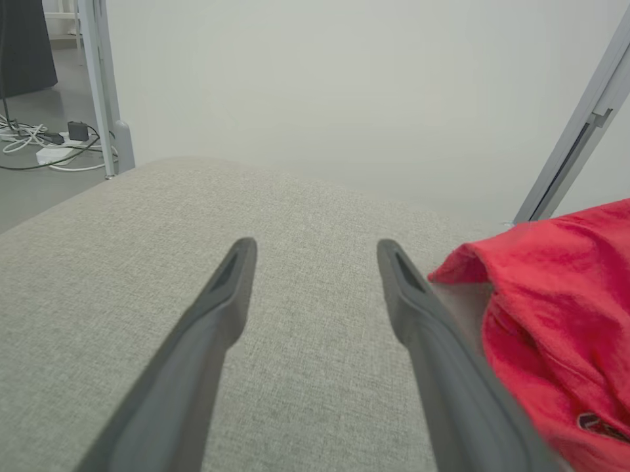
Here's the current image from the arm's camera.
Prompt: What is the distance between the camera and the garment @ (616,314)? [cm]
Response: 17.8cm

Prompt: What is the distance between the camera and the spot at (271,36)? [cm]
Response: 61.9cm

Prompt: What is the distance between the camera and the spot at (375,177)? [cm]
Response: 70.6cm

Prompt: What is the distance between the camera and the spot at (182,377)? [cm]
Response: 6.2cm

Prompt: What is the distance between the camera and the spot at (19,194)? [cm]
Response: 93.6cm

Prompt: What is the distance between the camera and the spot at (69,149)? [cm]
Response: 111.5cm

